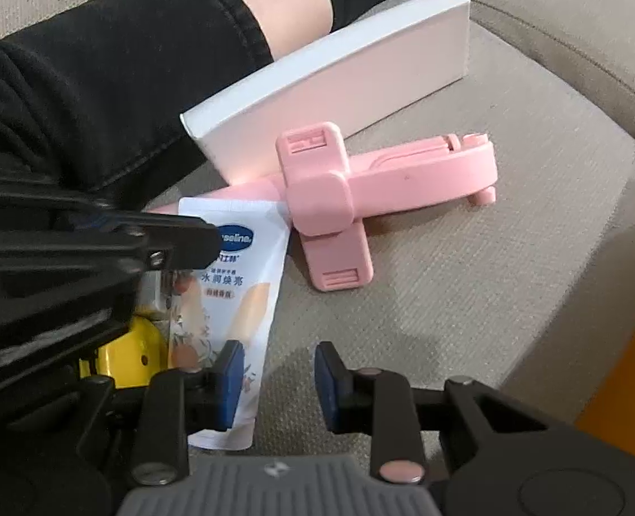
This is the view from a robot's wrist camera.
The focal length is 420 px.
Range to the surface at 62,151? The depth of the surface at 62,151 is 169 millimetres.
What's the depth to the surface at 271,263? The z-distance from the camera to the surface at 271,263 is 184 millimetres.
Compute the depth of the surface at 558,373 in camera coordinates. In camera coordinates, the surface at 558,373 has a depth of 175 millimetres.
